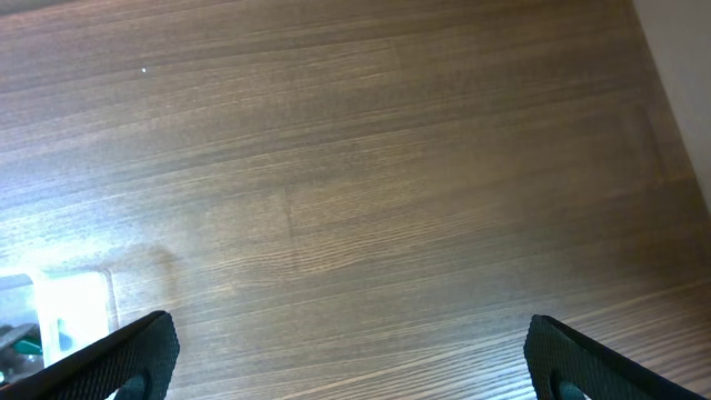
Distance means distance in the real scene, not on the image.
- range the point at (601, 287) to the point at (94, 337): 57 centimeters.
- the point at (449, 280) depth from viewpoint: 41 centimeters.
- less depth (the point at (93, 366) vs the point at (349, 142)): The point at (93, 366).
- the point at (326, 296) ↔ the point at (638, 339) distance: 36 centimeters.
- the point at (94, 337) depth: 39 centimeters.
